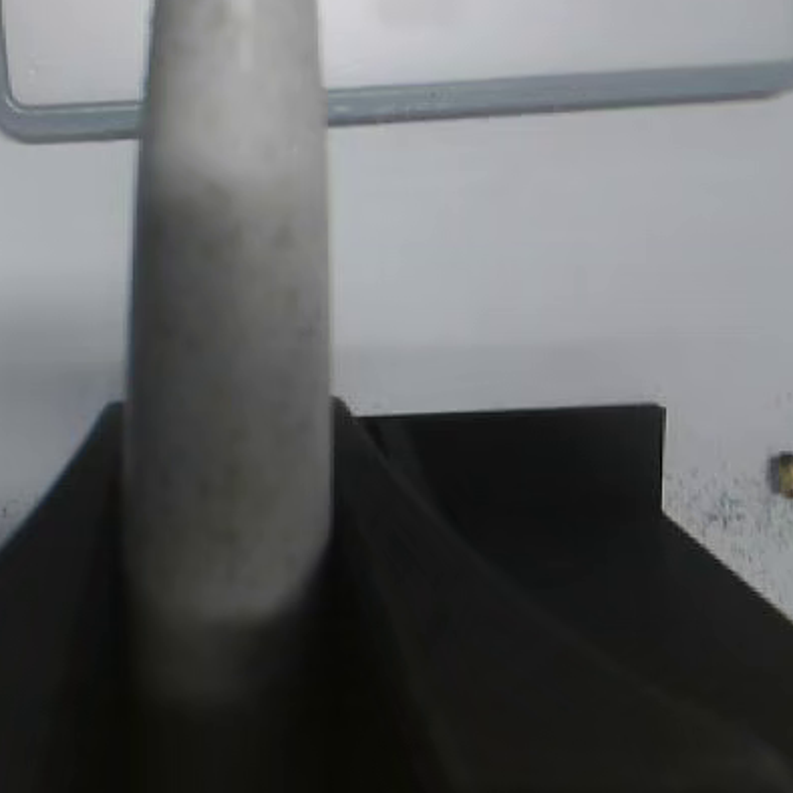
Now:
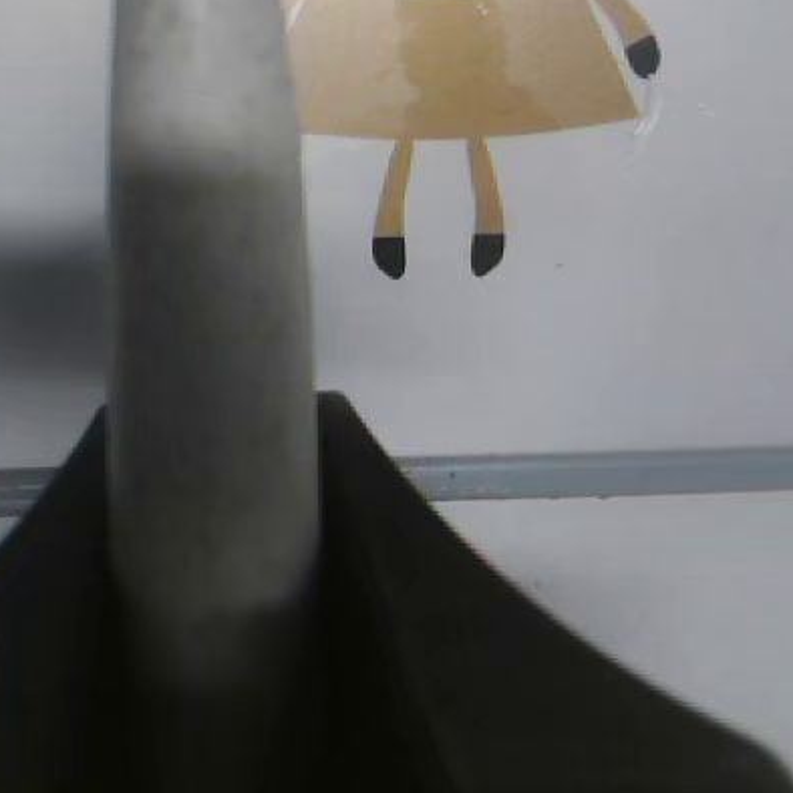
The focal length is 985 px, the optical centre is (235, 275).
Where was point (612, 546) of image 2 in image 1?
[540, 157]
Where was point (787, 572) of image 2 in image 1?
[654, 171]
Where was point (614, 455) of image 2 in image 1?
[538, 86]
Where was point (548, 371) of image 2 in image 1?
[494, 29]
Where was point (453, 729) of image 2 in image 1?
on the gripper
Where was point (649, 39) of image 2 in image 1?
out of view
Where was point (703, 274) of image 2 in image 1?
out of view
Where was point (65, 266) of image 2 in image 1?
out of view
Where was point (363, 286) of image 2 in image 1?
out of view
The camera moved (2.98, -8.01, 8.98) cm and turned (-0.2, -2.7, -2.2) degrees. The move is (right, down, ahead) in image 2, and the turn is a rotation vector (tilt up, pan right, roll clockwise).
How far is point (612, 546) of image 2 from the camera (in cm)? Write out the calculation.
In image 1: (540, 157)
Lens distortion: small
Corrected for the turn = (540, 157) rotated by (0.2, 2.7, 2.2) degrees = (596, 164)
Shift in y = 164 − 546 = -382 px
Pixels from centre = 164 − 275 = -111 px
Depth = (focal length × move down − pixels from centre × move ahead) ÷ shift = (985 × (-8.01) − (-111) × 8.98) ÷ (-382) = (-7889.85 − (-996.78)) ÷ (-382) = -6893.07 ÷ (-382) = 18.0 cm
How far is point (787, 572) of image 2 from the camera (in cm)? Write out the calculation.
In image 1: (654, 171)
Lens distortion: small
Corrected for the turn = (654, 171) rotated by (0.2, 2.7, 2.2) degrees = (714, 183)
Shift in y = 183 − 572 = -389 px
Pixels from centre = 183 − 275 = -92 px
Depth = (focal length × move down − pixels from centre × move ahead) ÷ shift = (985 × (-8.01) − (-92) × 8.98) ÷ (-389) = (-7889.85 − (-826.16)) ÷ (-389) = -7063.69 ÷ (-389) = 18.2 cm
